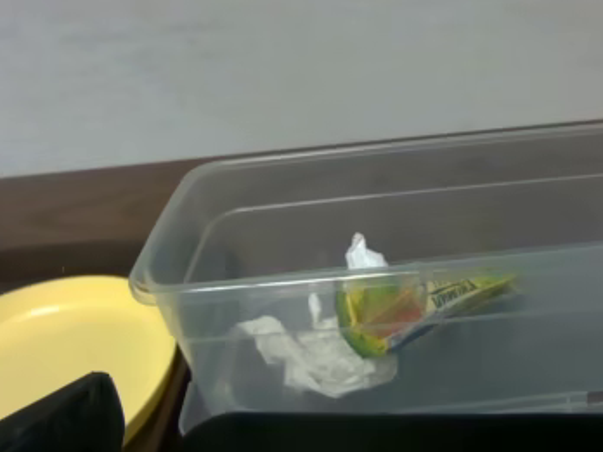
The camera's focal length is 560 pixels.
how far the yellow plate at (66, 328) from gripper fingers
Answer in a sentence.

The gap from the gripper tips to the yellow plate is around 36 cm.

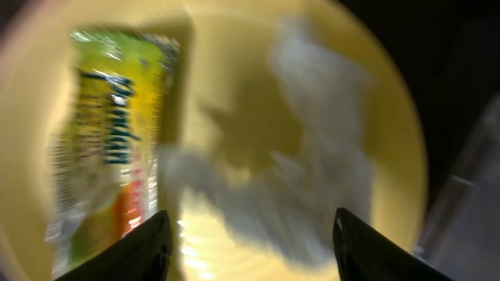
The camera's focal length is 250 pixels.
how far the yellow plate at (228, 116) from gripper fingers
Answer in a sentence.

The gap from the gripper tips to the yellow plate is around 5 cm.

